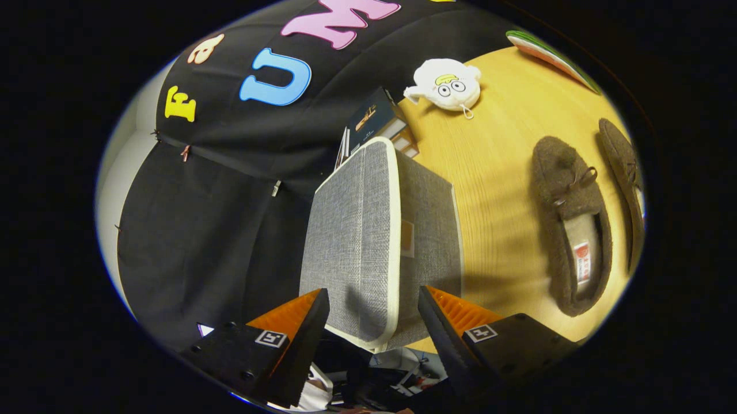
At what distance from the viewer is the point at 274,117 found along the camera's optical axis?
65.8 cm

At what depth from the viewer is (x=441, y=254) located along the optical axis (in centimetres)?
23.1

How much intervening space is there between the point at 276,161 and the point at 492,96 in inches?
39.72

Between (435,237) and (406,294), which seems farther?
(435,237)

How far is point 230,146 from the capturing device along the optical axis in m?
0.731

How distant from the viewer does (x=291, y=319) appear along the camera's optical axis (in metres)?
0.091

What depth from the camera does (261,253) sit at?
85.2cm

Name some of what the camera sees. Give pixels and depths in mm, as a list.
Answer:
- light yellow wooden bench (507, 167): 241 mm

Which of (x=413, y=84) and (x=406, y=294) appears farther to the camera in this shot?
(x=413, y=84)

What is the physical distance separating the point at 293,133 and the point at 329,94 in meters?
0.284

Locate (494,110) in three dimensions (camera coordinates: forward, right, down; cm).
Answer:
(26.4, 24.7, -24.3)

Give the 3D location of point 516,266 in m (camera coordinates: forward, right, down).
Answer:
(0.196, 0.198, 0.083)

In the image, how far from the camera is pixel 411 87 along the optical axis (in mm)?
334

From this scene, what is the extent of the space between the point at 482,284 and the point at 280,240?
97.4 centimetres

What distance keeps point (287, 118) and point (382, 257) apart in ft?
2.759

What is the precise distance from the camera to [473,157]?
11.89 inches

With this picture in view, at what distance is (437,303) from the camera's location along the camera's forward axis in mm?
113

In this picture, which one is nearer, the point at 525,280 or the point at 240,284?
the point at 525,280
